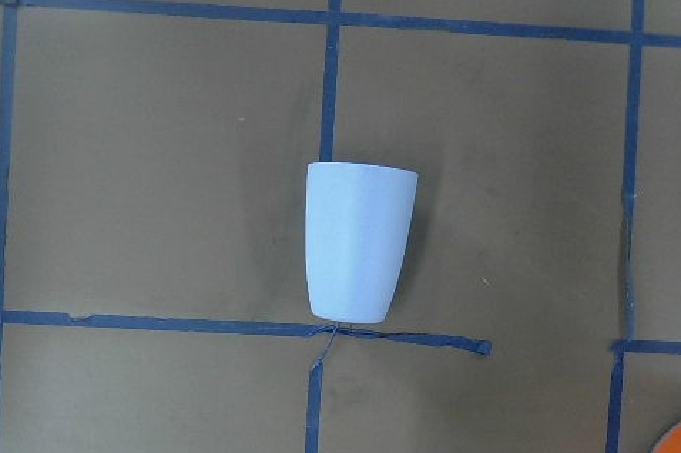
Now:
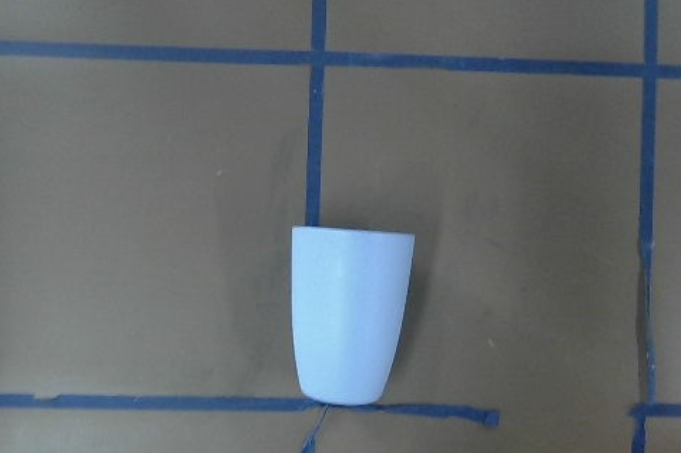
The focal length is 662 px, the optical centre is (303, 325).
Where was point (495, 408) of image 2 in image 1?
[487, 339]
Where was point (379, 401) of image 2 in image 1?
[382, 327]
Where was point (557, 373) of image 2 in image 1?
[544, 310]
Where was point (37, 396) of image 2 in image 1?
[72, 316]
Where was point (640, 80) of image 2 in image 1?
[627, 46]
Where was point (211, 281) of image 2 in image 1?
[233, 216]
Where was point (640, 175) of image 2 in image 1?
[624, 132]
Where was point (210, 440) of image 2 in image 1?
[227, 361]
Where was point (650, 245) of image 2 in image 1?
[631, 196]
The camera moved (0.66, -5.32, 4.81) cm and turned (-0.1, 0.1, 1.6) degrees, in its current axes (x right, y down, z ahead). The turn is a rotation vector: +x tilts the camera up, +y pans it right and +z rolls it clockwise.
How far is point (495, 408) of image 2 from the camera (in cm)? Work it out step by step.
In image 1: (487, 339)
Lens distortion: small
Corrected for the turn = (487, 339) rotated by (0.1, -0.1, -1.6) degrees = (486, 333)
Parallax in y = 333 - 408 = -75 px
Pixels from centre = 333 - 325 = 8 px
Depth = (focal length · move down - pixels from centre · move ahead) / parallax = (662 · (-5.32) - 8 · 4.81) / (-75) = (-3521.84 - 38.48) / (-75) = -3560.32 / (-75) = 47.5 cm
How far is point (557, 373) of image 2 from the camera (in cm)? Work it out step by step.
In image 1: (544, 310)
Lens distortion: small
Corrected for the turn = (544, 310) rotated by (0.1, -0.1, -1.6) degrees = (542, 302)
Parallax in y = 302 - 373 = -71 px
Pixels from centre = 302 - 325 = -23 px
Depth = (focal length · move down - pixels from centre · move ahead) / parallax = (662 · (-5.32) - (-23) · 4.81) / (-71) = (-3521.84 - (-110.63)) / (-71) = -3411.21 / (-71) = 48.0 cm
